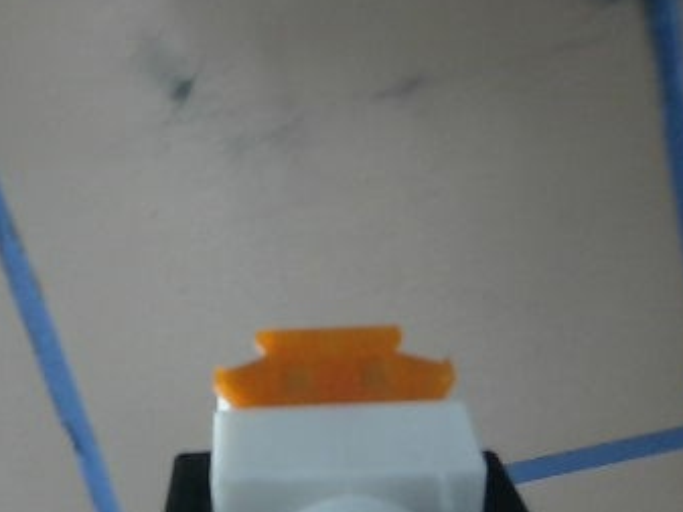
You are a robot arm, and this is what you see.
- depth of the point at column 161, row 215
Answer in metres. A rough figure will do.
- 0.34 metres.
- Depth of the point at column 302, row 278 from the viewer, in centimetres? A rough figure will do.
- Roughly 35 centimetres from the viewpoint.
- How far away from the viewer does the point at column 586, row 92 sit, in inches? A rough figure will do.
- I'd estimate 13 inches.
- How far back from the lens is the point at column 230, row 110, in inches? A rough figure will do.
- The depth is 13 inches.
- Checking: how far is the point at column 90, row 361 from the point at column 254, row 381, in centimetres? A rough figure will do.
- ~23 centimetres
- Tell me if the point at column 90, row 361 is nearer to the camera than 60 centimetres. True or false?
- True
